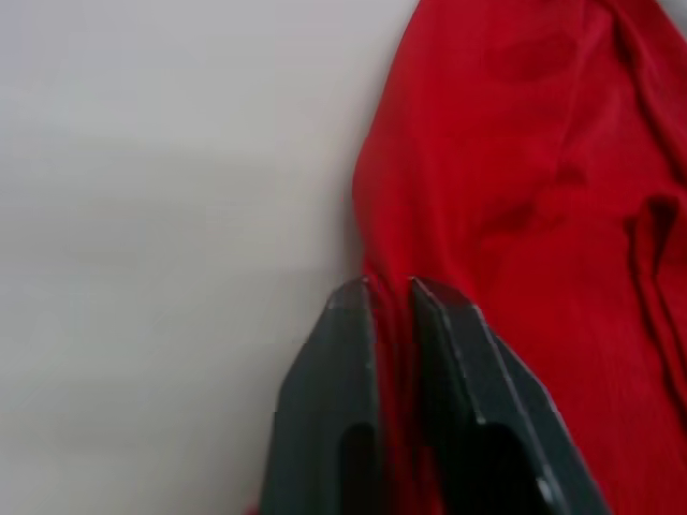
Determine whether the spot at 506,199 is positioned at a distance of less than 0.18 m from the camera. True or false? Answer: True
Determine whether the spot at 532,195 is positioned at a distance of less than 0.2 m from the camera. True or false? Answer: True
Determine whether the spot at 505,387 is positioned at a distance of less than 0.04 m from the camera. True or false? Answer: False
Determine whether the spot at 663,293 is positioned at a distance of less than 0.28 m from the camera. True or false? Answer: True
Determine whether the spot at 534,396 is positioned at a distance of less than 0.032 m from the camera. True or false? Answer: False
Determine whether the spot at 645,276 is positioned at a distance of less than 0.2 m from the camera. True or false? Answer: True
Find the depth of the spot at 579,290. Answer: 0.133 m or so.
Estimate the distance that separates the spot at 534,396 and the spot at 505,387. Answer: Around 0.004 m, point to point.
